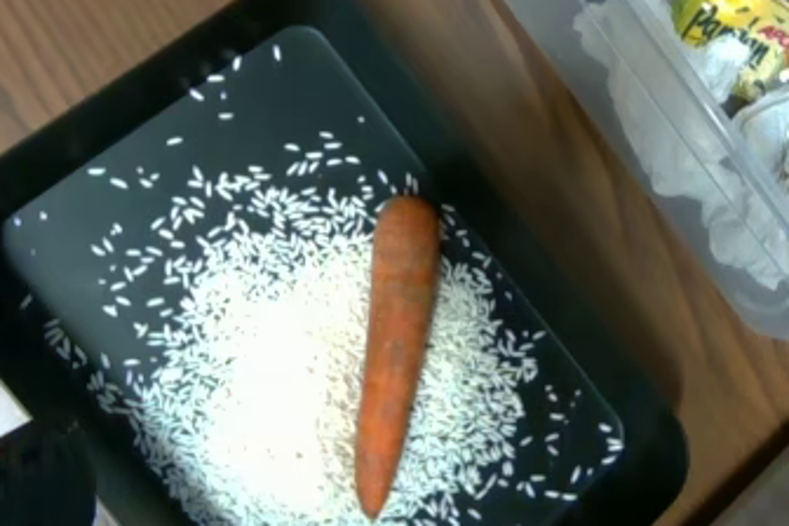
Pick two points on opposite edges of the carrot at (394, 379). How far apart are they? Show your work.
True size ≈ 12.6 cm
Endpoints: (384, 504), (410, 198)
Size in the image = √((410 - 384)² + (504 - 198)²) = 307 px
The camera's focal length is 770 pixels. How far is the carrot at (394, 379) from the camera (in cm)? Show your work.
Distance from the camera = focal length × true size / size in the image = 770 × 12.6 / 307 = 31.6 cm
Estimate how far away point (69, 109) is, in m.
0.312
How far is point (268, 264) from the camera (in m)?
0.322
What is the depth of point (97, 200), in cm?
30.8
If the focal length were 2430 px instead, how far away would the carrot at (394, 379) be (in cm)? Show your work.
Distance from the camera = focal length × true size / size in the image = 2430 × 12.6 / 307 = 99.7 cm
